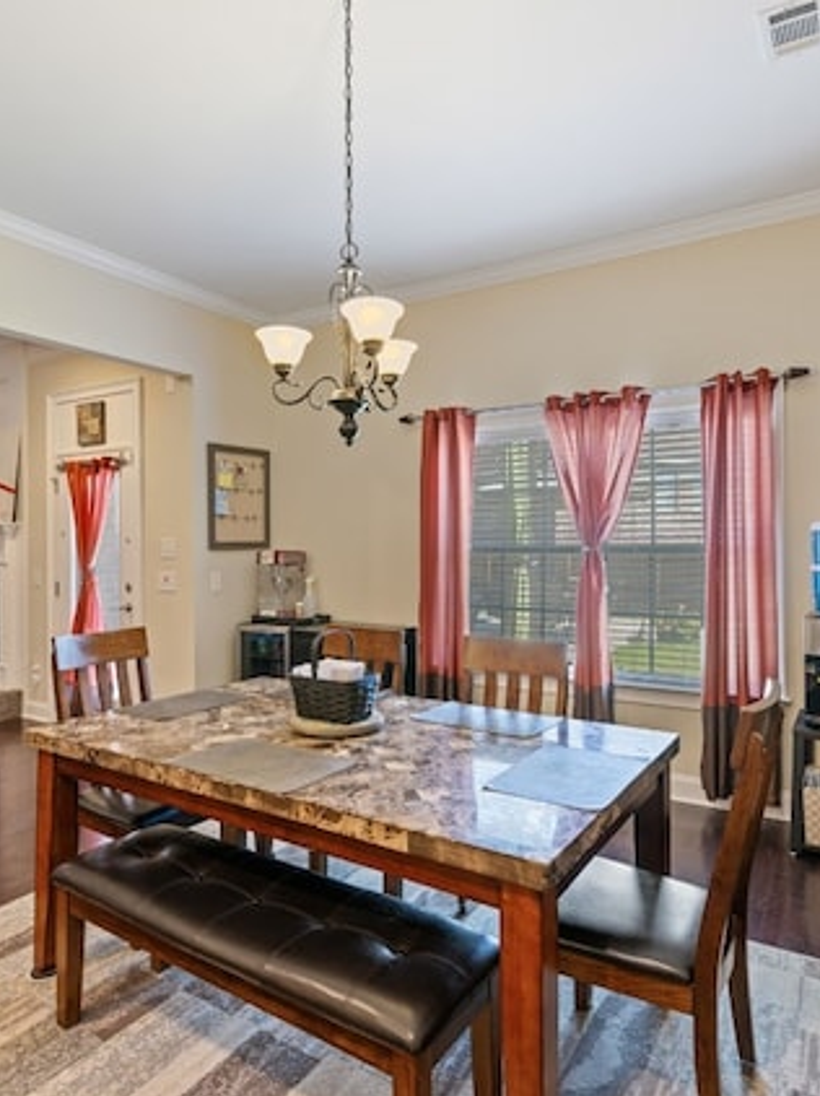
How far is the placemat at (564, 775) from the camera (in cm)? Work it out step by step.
Edge pixels: (486, 786), (644, 763)
Actual size ≈ 38.0 cm
Size in pixels = √((644 - 486)² + (786 - 763)²) = 160 px
Focal length ≈ 710 px
Depth = focal length × actual size / size in pixels = 710 × 38.0 / 160 = 168.6 cm
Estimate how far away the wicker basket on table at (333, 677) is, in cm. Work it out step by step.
Edge pixels: (333, 627), (333, 725)
Actual size ≈ 27.9 cm
Size in pixels = 725 - 627 = 98 px
Depth = focal length × actual size / size in pixels = 710 × 27.9 / 98 = 202.1 cm
